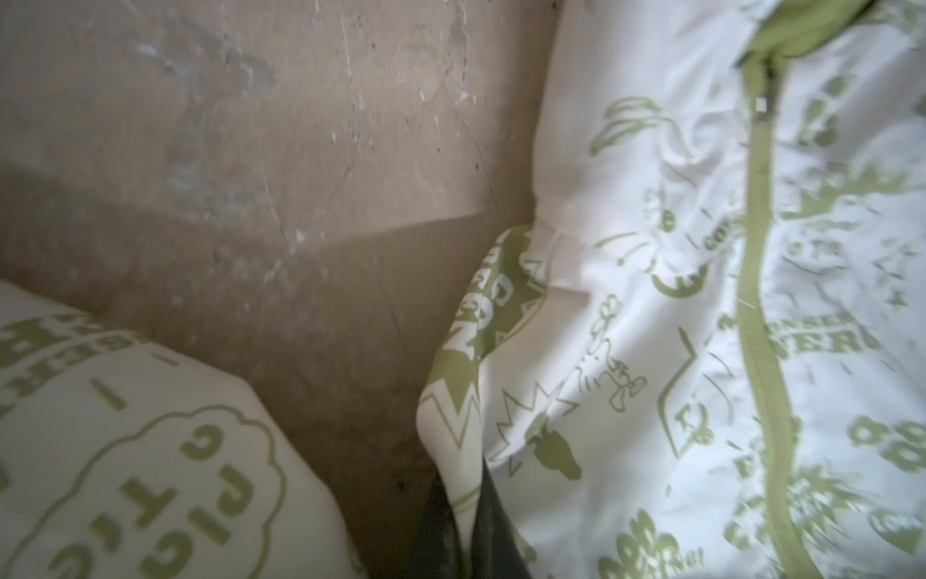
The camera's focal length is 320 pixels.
gripper advance needed to reach the cloth at (738, 268) = 5.8 centimeters.
jaw alignment to the cloth at (738, 268) = 11.3 centimeters right, then 3.4 centimeters up.
left/right shift for the zipper at (763, 370) = 13.0 centimeters right.
the zipper at (763, 370) offset from the fingertips along pointing direction = 4.6 centimeters.
